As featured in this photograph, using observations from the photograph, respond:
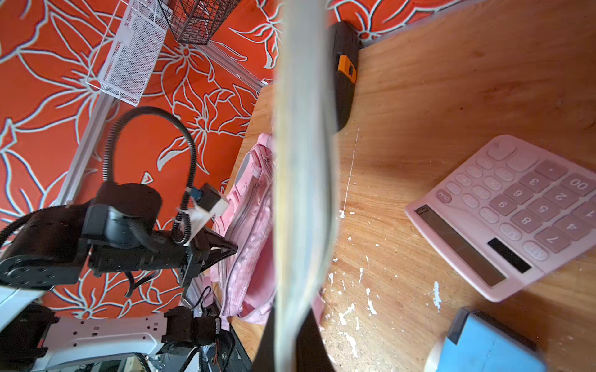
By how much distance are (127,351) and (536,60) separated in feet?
2.631

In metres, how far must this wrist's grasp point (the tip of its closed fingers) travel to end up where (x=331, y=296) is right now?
0.309

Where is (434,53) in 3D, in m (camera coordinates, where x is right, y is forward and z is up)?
(0.243, 0.354, 0.200)

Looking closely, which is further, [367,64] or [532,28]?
[367,64]

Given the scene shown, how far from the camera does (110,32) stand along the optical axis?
616 mm

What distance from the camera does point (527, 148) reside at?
9.02 inches

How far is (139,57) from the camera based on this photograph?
1.892ft

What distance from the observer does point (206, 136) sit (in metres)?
0.809

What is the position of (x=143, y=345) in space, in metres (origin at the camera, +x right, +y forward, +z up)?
(-0.311, 0.441, -0.328)

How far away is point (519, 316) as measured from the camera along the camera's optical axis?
20.7cm

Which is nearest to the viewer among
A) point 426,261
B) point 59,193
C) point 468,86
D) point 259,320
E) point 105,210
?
point 105,210

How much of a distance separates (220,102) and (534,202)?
2.836 ft

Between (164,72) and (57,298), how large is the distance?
72.7 cm

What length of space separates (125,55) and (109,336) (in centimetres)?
62.9

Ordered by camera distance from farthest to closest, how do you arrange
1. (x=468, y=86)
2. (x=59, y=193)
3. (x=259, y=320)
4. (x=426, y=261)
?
(x=59, y=193)
(x=259, y=320)
(x=468, y=86)
(x=426, y=261)

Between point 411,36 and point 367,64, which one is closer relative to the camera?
point 411,36

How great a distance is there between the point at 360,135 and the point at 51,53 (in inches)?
32.36

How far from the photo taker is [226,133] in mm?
853

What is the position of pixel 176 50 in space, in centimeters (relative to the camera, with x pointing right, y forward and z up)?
(-39.6, 72.1, 41.5)

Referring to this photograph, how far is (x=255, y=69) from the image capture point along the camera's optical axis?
0.807 meters

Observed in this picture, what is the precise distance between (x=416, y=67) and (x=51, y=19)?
895 mm

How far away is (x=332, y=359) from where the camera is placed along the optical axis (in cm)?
32.8

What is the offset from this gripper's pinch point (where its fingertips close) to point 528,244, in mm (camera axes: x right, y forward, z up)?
(228, 105, -8)

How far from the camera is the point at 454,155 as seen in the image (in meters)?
0.288

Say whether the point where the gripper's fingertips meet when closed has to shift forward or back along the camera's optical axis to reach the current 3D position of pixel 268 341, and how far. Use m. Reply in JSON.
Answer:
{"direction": "back", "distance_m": 0.029}

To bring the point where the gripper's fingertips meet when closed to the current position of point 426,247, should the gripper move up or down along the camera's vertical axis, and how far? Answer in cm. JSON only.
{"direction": "down", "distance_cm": 3.6}

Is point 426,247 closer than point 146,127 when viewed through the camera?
Yes
